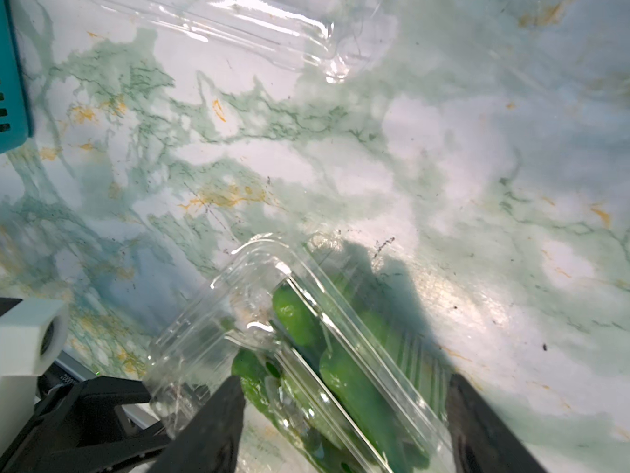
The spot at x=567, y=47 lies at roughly 0.103 m from the camera.
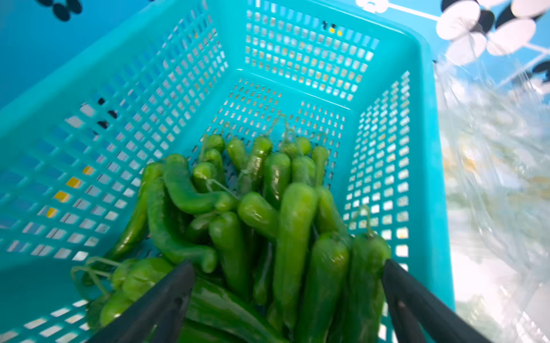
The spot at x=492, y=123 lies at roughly 0.337 m from the camera.
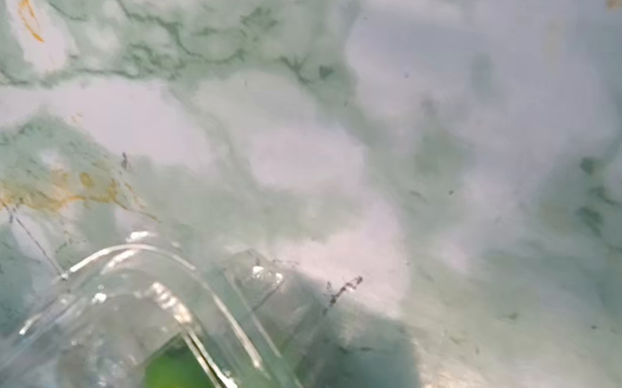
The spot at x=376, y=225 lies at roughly 0.134 m from the camera.
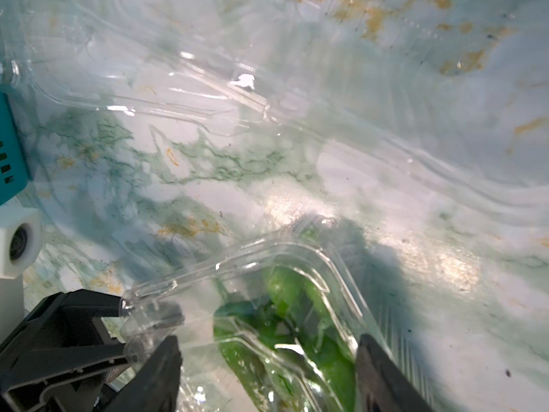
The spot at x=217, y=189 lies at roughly 0.173 m from the camera.
